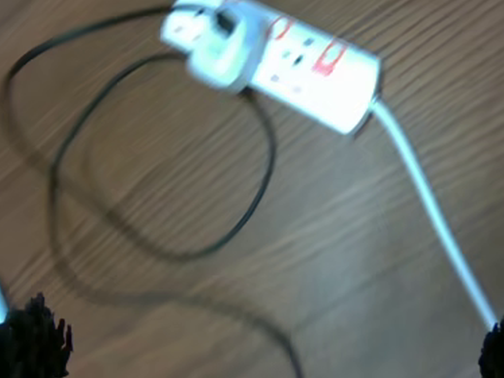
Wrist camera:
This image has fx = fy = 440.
- I'm aiming for the socket: left or right from here?
a) right
b) left
- a
- Still short of the socket after the jaws advance 200 mm straight ahead?
a) Yes
b) No
- a
